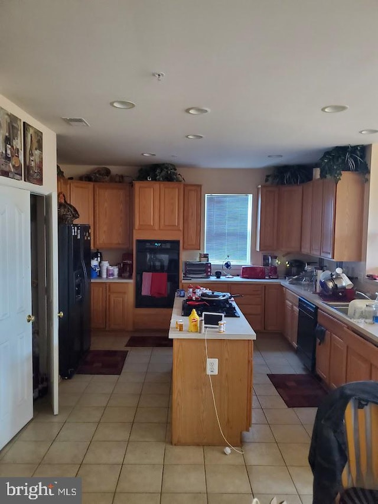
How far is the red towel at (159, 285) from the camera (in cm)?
529.3
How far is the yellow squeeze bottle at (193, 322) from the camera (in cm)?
267.4
